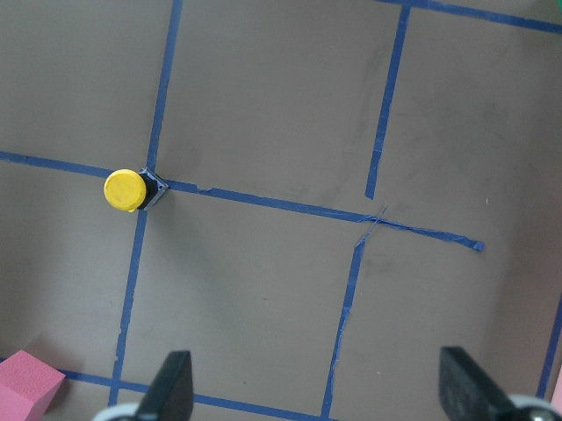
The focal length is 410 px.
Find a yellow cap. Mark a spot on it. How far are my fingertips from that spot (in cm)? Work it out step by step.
Where the fingertips would meet: at (313, 358), depth ≈ 16.0 cm
Yellow cap: at (124, 188), depth ≈ 37.4 cm
Ahead = object depth − fingertip depth = 37.4 − 16.0 = 21.4 cm
Right of the fingertips ≈ -15.7 cm
Down from the fingertips ≈ -8.0 cm
Distance = √(ahead² + right² + down²) = √(21.4² + (-15.7)² + (-8.0)²) = 27.7 cm
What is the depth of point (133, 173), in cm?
37.7
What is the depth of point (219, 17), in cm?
44.0
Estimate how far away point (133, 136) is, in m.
0.447
